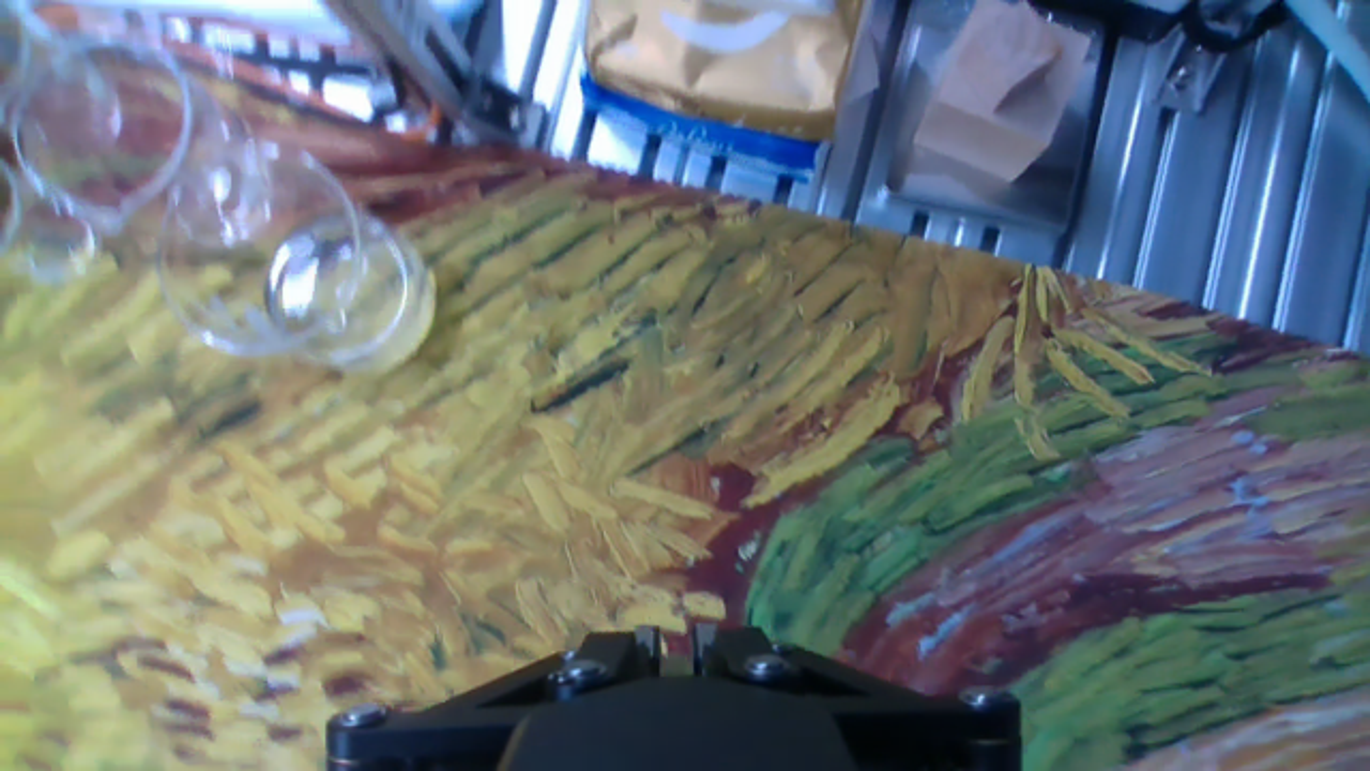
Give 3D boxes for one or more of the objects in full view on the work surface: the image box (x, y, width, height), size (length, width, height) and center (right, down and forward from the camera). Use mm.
clear wine glass: [156, 141, 279, 230]; [155, 114, 21]; [-220, -60, 540] mm
clear wine glass: [11, 41, 184, 192]; [104, 89, 23]; [-329, -147, 553] mm

